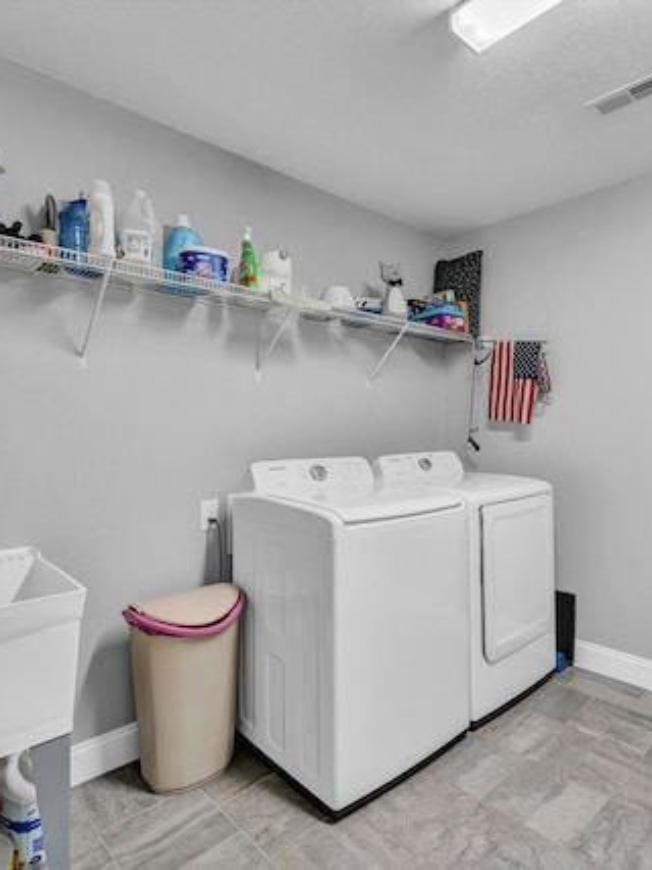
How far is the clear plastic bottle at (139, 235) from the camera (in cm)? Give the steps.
Opposite edges: (141, 189), (139, 270)
True size ≈ 28.2 cm
Size in the image = √((141 - 139)² + (270 - 189)²) = 81 px
Focal length ≈ 540 px
Distance = focal length × true size / size in the image = 540 × 28.2 / 81 = 188.0 cm
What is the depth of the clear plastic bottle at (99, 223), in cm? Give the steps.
Opposite edges: (99, 179), (102, 257)
True size ≈ 26.2 cm
Size in the image = √((102 - 99)² + (257 - 179)²) = 78 px
Distance = focal length × true size / size in the image = 540 × 26.2 / 78 = 181.4 cm
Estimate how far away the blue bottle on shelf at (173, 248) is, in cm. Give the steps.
Opposite edges: (186, 215), (175, 292)
True size ≈ 29.7 cm
Size in the image = √((186 - 175)² + (292 - 215)²) = 78 px
Distance = focal length × true size / size in the image = 540 × 29.7 / 78 = 205.6 cm
